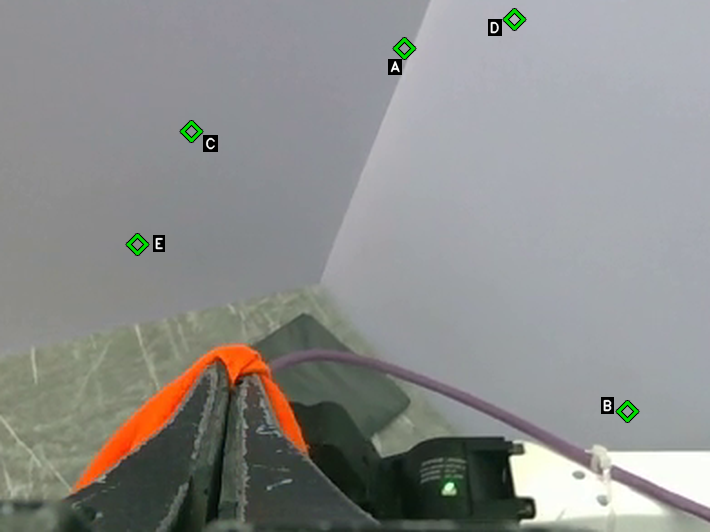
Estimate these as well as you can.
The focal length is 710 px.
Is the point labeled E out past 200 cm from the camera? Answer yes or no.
no
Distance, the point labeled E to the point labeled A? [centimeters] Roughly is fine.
45 cm
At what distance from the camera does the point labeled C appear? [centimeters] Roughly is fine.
83 cm
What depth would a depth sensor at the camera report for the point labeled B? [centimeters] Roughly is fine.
88 cm
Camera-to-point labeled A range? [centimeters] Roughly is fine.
101 cm
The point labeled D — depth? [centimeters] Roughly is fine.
91 cm
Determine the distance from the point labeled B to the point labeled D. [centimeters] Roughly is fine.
49 cm
